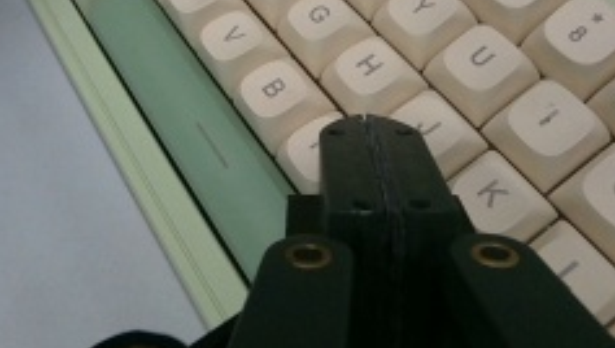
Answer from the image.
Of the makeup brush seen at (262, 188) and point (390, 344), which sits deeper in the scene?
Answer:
Not in frame
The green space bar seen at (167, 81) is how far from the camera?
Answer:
13.1 cm
